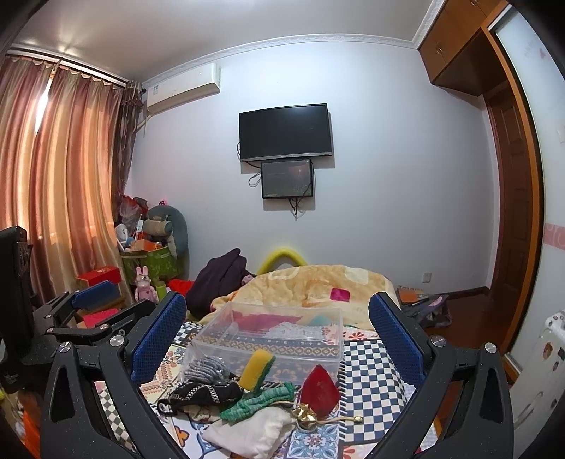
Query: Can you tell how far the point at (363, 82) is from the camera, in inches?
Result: Around 56 inches.
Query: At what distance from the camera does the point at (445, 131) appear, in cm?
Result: Around 133 centimetres.
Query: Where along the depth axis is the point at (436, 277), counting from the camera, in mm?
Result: Around 1556 millimetres.
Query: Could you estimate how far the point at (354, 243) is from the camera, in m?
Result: Around 1.67 metres.
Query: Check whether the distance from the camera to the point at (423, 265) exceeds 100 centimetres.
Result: Yes.
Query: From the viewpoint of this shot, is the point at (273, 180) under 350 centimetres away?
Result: Yes.
